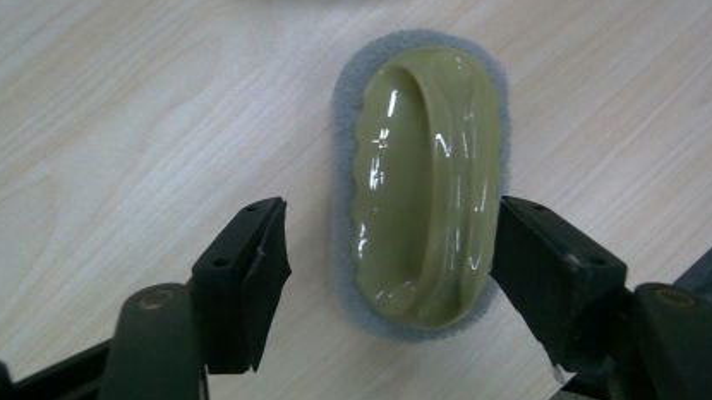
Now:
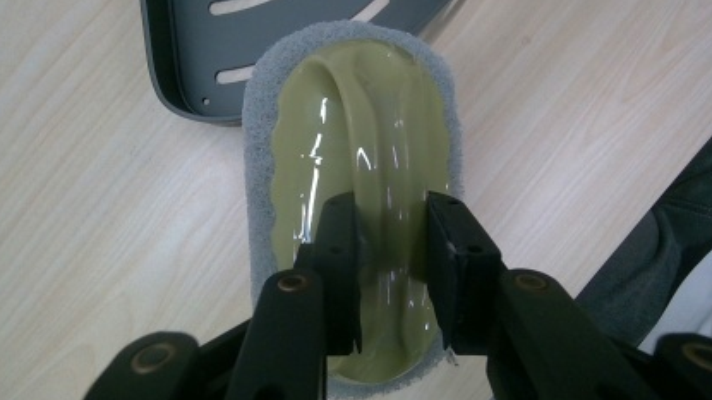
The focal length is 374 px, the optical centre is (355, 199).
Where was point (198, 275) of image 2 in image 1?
[167, 171]
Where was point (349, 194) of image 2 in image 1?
moved
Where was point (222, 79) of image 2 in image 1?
out of view
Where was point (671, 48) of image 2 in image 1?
out of view
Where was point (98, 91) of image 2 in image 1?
out of view
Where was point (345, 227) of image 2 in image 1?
on the gripper
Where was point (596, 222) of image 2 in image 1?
[694, 207]
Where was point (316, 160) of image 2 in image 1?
moved
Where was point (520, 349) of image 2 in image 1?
on the gripper
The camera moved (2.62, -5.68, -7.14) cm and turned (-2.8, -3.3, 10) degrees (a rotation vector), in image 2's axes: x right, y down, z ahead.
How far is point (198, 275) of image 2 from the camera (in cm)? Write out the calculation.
In image 1: (167, 171)
Lens distortion: small
Without the rotation = (167, 171) rotated by (2.8, 3.3, -10) degrees = (189, 184)
Disparity in y = 184 - 275 = -91 px
Pixels from centre = 184 - 199 = -15 px
Depth = (focal length · move down - pixels from centre · move ahead) / disparity = (374 · (-5.68) - (-15) · (-7.14)) / (-91) = (-2124.32 - 107.1) / (-91) = -2231.42 / (-91) = 24.5 cm
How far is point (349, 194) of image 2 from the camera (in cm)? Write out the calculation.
In image 1: it moved, so can't triangulate
Depth by eye ≈ 10.6 cm
